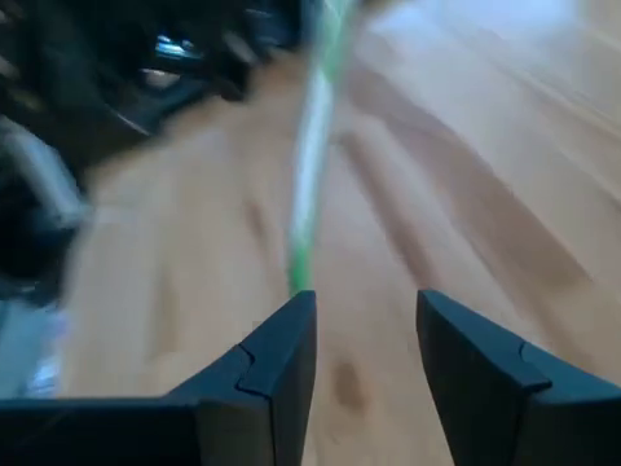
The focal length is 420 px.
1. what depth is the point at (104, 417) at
~3.5 cm
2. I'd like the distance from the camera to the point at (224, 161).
~45.1 cm
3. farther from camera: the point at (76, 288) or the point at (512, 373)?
the point at (76, 288)
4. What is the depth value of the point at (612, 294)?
~21.1 cm
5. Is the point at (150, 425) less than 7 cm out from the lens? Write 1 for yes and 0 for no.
1
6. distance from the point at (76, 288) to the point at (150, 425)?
~46.1 cm
